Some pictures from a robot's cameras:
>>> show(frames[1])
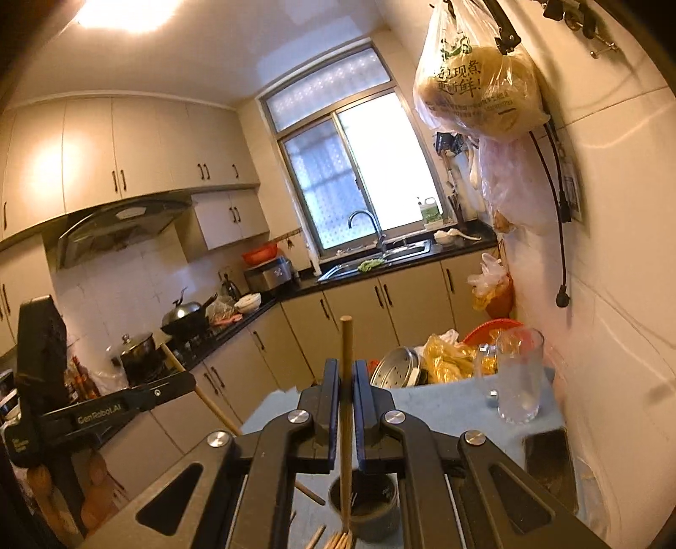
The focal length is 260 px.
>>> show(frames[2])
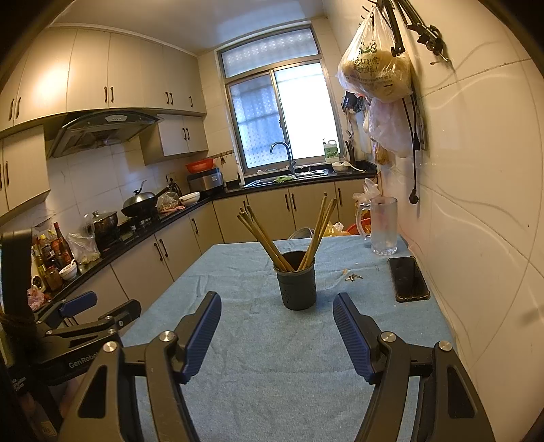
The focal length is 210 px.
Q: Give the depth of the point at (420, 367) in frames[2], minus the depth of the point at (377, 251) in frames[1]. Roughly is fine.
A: -1.8 m
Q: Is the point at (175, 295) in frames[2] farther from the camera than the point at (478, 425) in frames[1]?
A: yep
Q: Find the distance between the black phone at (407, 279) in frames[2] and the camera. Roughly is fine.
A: 0.4 m
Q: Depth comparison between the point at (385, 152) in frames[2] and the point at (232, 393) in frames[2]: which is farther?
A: the point at (385, 152) in frames[2]
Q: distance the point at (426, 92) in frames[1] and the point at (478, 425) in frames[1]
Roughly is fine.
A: 0.6 m
